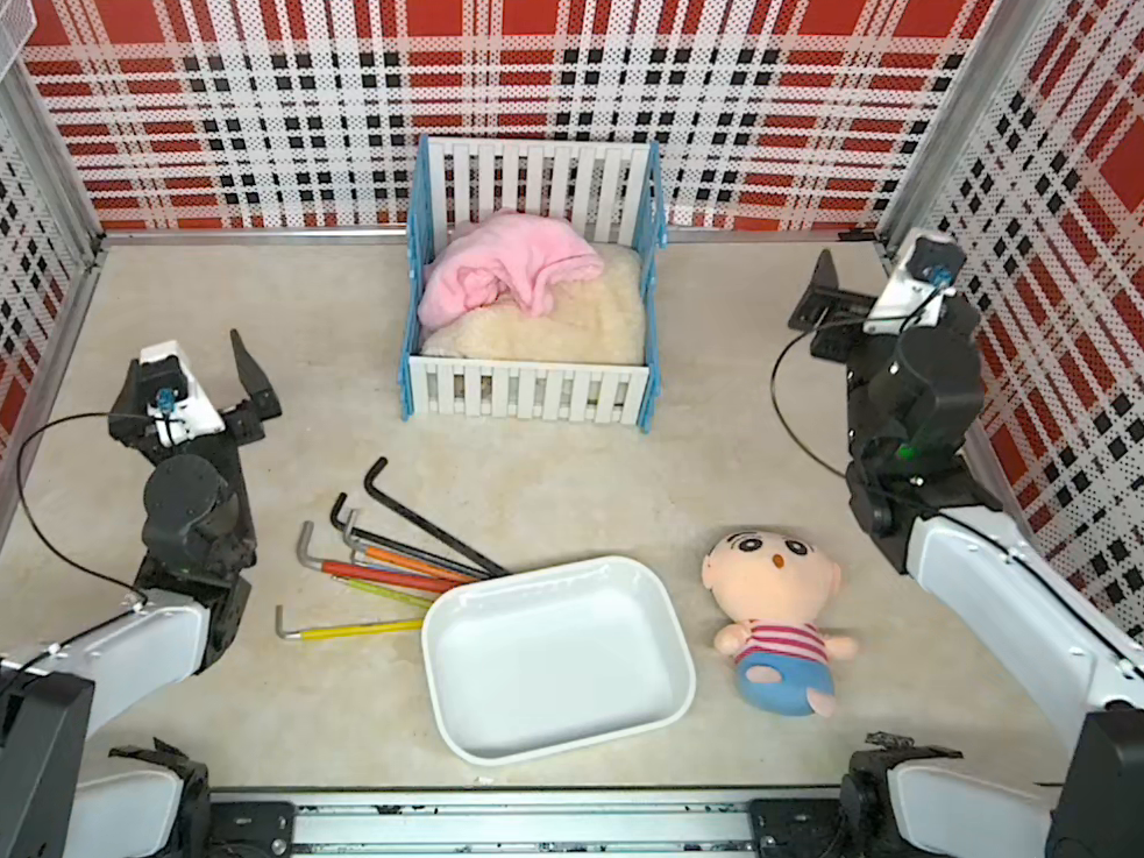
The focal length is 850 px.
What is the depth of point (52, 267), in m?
1.20
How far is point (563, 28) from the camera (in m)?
1.04
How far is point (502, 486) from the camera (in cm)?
99.4
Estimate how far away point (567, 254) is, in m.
1.00
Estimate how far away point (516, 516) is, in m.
0.96
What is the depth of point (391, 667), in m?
0.85
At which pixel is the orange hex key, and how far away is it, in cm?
(346, 533), 93.2 cm
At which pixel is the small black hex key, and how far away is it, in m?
(340, 502), 0.967 m
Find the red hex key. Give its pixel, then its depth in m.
(306, 530), 0.942 m
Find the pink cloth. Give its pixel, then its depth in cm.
(517, 261), 98.6 cm
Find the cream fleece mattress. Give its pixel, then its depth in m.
(608, 313), 1.032 m
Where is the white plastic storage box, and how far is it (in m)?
(572, 654), 0.855 m
